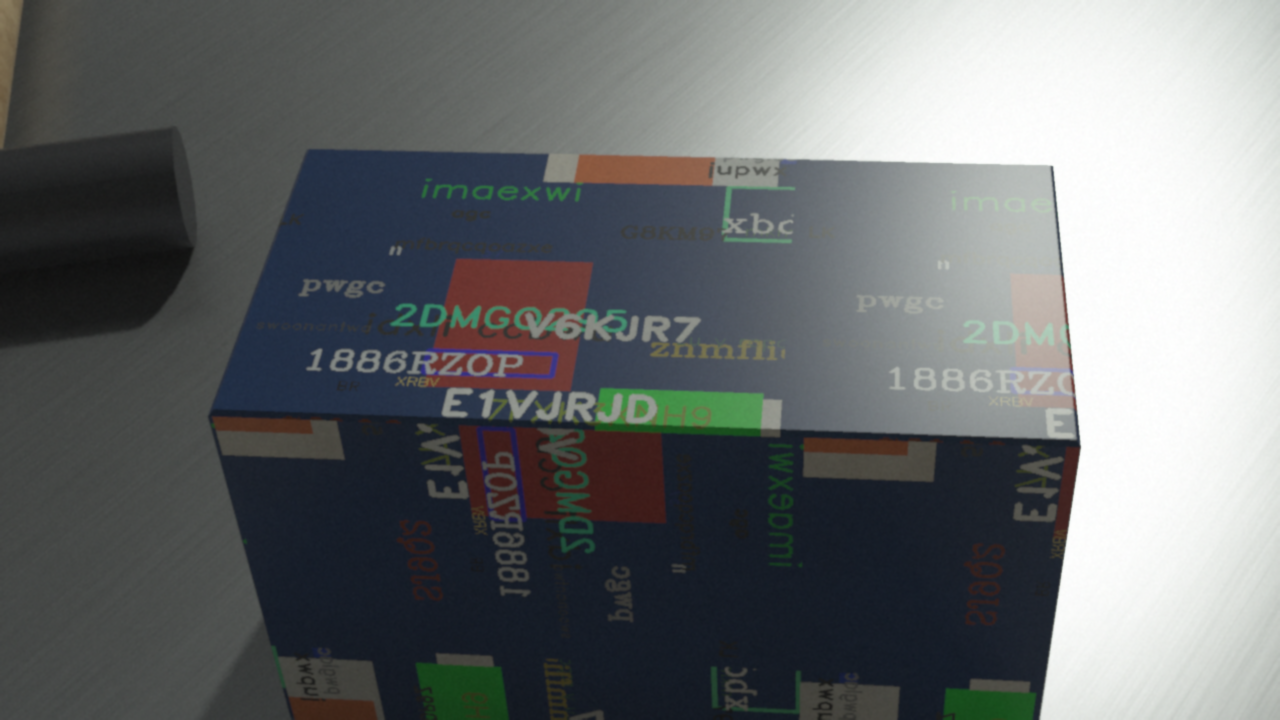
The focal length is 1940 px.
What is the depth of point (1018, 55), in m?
0.476
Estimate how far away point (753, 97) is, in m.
0.468
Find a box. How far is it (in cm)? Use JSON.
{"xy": [656, 437], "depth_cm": 28.1}
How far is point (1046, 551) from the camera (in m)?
0.289
